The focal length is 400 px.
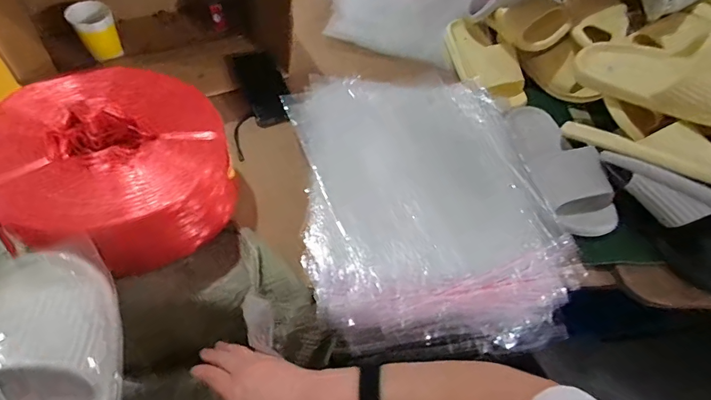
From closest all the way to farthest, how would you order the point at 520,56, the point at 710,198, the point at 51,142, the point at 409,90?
the point at 51,142 → the point at 710,198 → the point at 409,90 → the point at 520,56

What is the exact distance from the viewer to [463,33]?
0.88m

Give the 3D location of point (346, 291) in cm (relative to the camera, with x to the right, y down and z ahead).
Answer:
(-1.1, 11.3, 49.3)

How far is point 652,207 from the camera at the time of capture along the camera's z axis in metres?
0.58

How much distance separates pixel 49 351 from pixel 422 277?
386 millimetres

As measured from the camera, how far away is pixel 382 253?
0.53 metres

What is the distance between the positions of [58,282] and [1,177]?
0.469 ft

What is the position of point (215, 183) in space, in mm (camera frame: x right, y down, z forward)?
(-189, -22, 540)

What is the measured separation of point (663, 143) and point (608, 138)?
0.07 metres

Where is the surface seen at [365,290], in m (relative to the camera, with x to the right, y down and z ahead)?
(0.013, 0.112, 0.495)

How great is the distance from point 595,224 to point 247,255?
1.651 ft

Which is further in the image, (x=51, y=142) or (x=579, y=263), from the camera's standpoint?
(x=579, y=263)

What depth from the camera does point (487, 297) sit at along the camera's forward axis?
519 mm

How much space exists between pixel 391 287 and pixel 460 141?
0.29 m

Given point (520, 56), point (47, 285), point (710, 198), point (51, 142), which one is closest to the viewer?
point (47, 285)

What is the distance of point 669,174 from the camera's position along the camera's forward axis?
1.821 ft

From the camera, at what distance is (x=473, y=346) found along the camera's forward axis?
0.54 m

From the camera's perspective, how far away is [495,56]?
2.739ft

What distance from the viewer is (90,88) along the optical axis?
0.52 metres

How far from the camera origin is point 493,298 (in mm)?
519

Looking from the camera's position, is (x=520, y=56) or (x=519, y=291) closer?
(x=519, y=291)

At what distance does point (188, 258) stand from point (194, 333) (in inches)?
5.38

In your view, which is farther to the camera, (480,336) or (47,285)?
(480,336)
